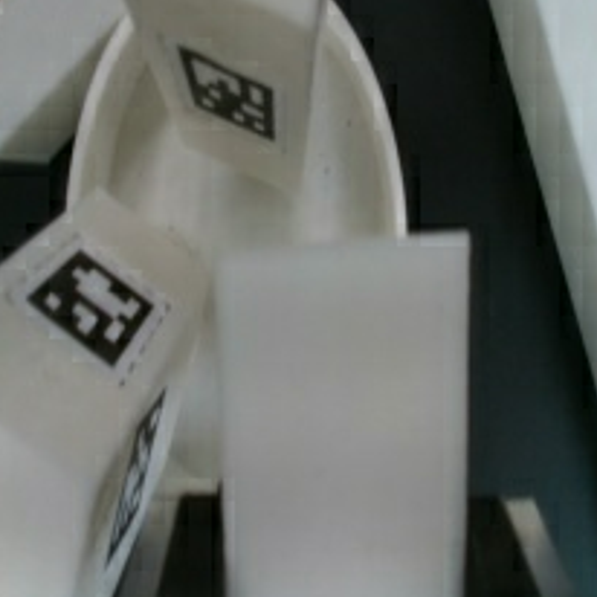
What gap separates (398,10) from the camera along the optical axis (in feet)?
0.515

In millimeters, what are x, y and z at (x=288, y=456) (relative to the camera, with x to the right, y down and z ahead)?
(-2, 14, 73)

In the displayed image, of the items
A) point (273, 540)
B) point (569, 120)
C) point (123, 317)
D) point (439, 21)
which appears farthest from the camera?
point (439, 21)

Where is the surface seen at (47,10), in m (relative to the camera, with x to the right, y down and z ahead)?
(-0.070, -0.046, 0.130)

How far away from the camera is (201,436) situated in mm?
153

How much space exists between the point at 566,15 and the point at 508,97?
3.2cm

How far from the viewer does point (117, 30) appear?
5.03 inches

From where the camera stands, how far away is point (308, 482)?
0.073 m

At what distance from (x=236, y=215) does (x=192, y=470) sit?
0.049 m

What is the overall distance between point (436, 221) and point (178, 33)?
106 mm

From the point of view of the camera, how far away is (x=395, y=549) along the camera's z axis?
0.074 metres

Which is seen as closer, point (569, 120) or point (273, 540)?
point (273, 540)

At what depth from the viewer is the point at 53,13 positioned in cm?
13.0

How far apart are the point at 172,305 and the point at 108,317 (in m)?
0.017

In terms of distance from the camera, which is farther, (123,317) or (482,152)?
(482,152)

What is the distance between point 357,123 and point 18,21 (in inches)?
3.89

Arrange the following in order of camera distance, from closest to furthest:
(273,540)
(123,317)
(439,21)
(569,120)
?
(273,540), (123,317), (569,120), (439,21)

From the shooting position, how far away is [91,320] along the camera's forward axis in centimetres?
9.8

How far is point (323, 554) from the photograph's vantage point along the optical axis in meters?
0.074

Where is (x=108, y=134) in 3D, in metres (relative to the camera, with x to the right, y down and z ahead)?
(-0.056, -0.027, 0.138)

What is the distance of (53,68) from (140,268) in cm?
4.5

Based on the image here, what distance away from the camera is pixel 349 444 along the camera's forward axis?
0.236 ft

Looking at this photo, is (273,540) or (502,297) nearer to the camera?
(273,540)
